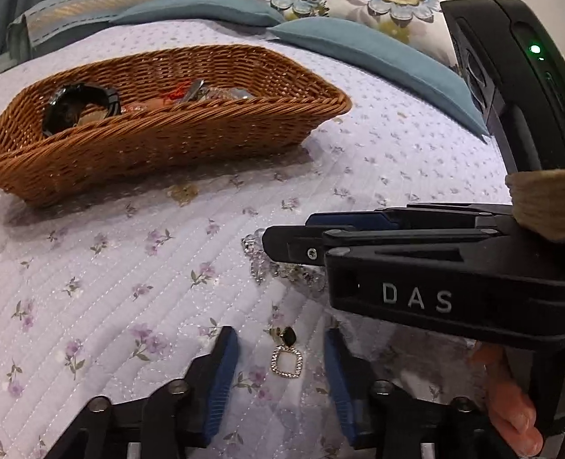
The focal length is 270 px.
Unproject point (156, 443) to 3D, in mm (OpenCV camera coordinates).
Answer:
(-34, 54, 49)

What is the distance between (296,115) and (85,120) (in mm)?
178

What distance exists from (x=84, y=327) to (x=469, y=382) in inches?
8.28

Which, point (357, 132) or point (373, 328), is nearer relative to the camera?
point (373, 328)

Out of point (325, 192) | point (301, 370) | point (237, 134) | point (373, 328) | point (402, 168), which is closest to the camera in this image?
point (301, 370)

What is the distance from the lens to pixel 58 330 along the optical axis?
0.296 feet

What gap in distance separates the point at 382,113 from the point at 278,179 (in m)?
0.334

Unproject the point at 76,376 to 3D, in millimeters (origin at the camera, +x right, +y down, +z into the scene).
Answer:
(-89, 59, 80)

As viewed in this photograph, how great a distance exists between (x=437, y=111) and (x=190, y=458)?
2.408ft

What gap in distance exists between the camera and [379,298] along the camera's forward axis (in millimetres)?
68

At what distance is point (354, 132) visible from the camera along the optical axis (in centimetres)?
30.5

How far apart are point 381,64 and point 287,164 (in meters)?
0.545

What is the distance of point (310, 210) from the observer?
19.1 cm

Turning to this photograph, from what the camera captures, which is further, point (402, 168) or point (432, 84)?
point (432, 84)

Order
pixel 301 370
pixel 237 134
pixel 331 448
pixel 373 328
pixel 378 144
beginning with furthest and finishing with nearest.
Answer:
pixel 378 144
pixel 237 134
pixel 373 328
pixel 301 370
pixel 331 448

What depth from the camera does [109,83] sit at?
0.713 feet

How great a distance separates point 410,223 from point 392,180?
0.397 ft

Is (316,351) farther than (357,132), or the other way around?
(357,132)

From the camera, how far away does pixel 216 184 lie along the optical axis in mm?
190

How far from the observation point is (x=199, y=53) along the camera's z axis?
0.254 metres

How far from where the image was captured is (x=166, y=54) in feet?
0.774

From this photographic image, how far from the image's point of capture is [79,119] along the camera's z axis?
0.170 meters

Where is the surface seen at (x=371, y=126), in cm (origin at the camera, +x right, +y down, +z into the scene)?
(12.2, -14.7, 35.1)
